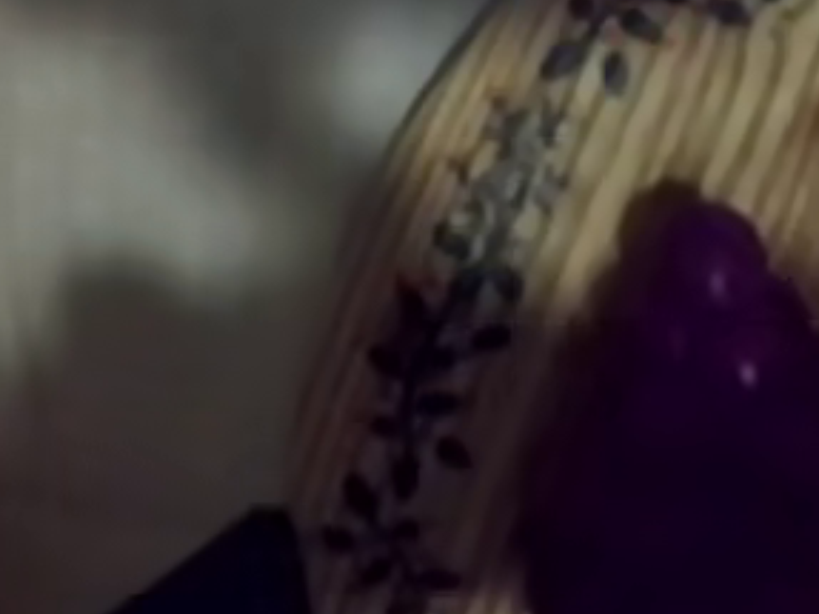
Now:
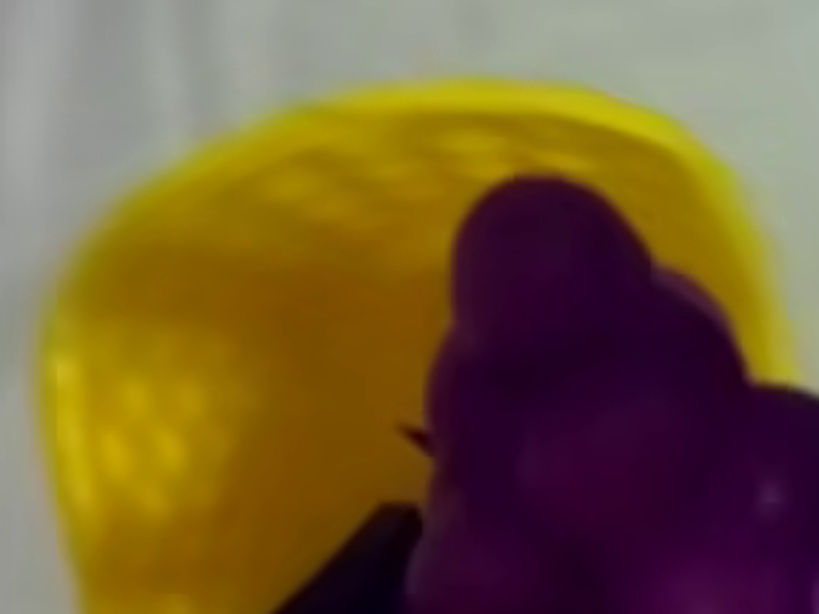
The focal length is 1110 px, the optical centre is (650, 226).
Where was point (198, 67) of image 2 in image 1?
out of view
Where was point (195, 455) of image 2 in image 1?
out of view
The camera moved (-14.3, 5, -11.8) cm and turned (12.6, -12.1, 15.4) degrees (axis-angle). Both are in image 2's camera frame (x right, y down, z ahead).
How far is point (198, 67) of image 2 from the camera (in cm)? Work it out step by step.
In image 1: out of view, so can't triangulate
Depth by eye ≈ 40.6 cm
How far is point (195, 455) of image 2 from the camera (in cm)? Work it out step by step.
In image 1: out of view, so can't triangulate
Depth by eye ≈ 30.8 cm
